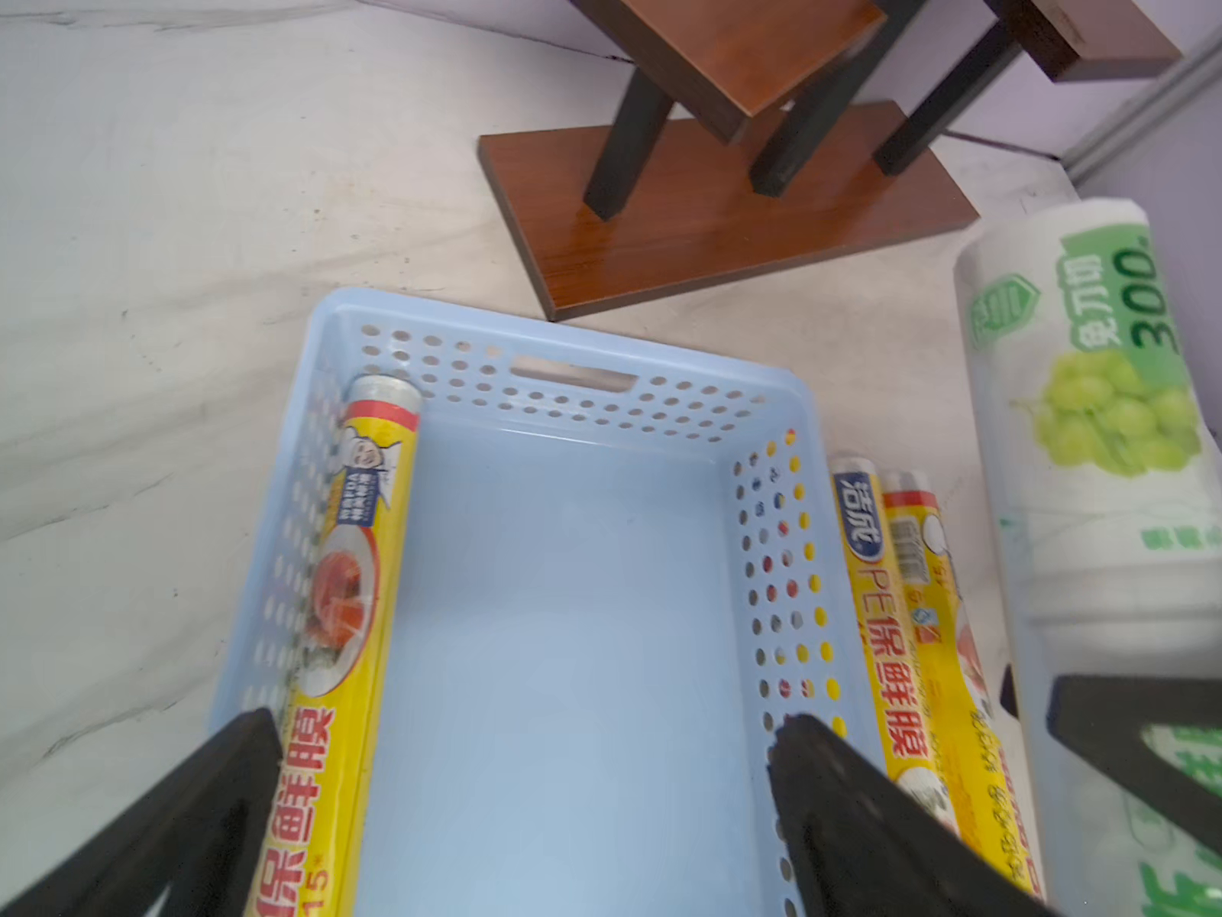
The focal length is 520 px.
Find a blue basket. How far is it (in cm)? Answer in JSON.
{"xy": [602, 663], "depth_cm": 27.9}
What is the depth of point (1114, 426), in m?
0.14
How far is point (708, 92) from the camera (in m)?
0.22
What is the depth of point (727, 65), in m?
0.23
